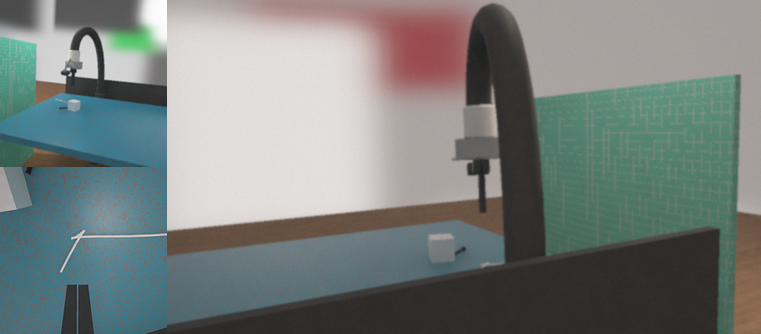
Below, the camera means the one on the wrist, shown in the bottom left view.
**Question:** how far away is point (65, 214) from the camera in this shot
Tell me briefly.
**Answer:** Estimated at 19.7 cm.

**Question:** Estimate how far from the lens point (56, 317) is. Tell me briefly.
**Answer:** About 27.7 cm.

**Question:** Does the camera see point (28, 233) from a shorter distance than point (51, 317)? True or false?
**Answer:** true

**Question:** I'd like to know the distance between point (61, 280) and point (51, 317). Tell me briefly.
**Answer:** Roughly 9.5 cm.

**Question:** In three-dimensional space, how far apart are point (65, 214) and point (28, 233)? Tell me briefly.
**Answer:** Just about 6.5 cm.

